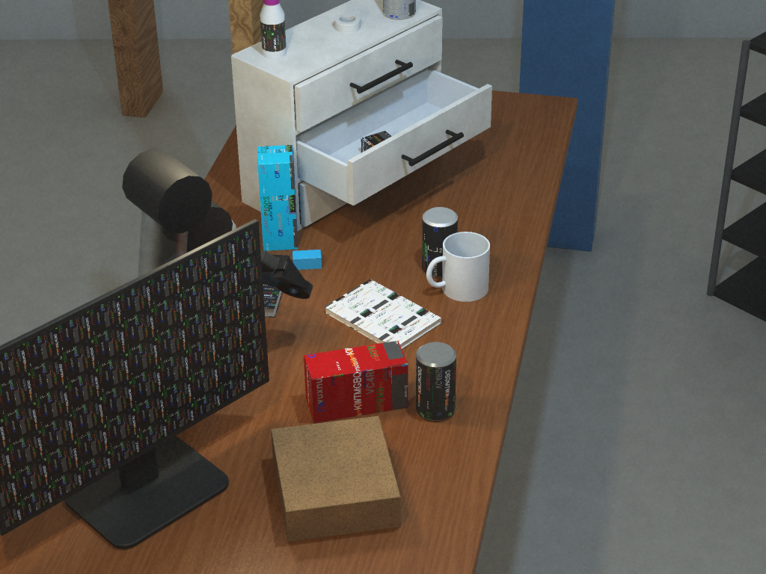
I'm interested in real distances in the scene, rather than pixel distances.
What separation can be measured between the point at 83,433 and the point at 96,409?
4.0 cm

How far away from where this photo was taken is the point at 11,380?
6.867 ft

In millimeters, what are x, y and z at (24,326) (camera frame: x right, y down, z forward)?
(-1010, 113, 4279)

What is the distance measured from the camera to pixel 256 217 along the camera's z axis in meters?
3.049

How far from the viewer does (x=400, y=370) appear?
2.512 meters

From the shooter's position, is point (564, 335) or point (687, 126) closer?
point (564, 335)

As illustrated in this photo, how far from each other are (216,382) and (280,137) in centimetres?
67.4

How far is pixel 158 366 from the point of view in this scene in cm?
229.1

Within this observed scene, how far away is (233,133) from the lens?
3.324 meters

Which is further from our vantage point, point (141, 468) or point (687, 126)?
point (687, 126)

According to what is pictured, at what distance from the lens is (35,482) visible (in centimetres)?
221.0

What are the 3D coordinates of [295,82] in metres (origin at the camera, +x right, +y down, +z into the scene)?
(-0.162, -0.380, 2.826)

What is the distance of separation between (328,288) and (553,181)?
591mm

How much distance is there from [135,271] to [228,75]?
124.6 centimetres

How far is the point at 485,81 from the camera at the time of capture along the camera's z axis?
5.444m

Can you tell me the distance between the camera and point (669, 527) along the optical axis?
11.851 feet

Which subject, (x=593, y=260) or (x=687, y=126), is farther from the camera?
(x=687, y=126)
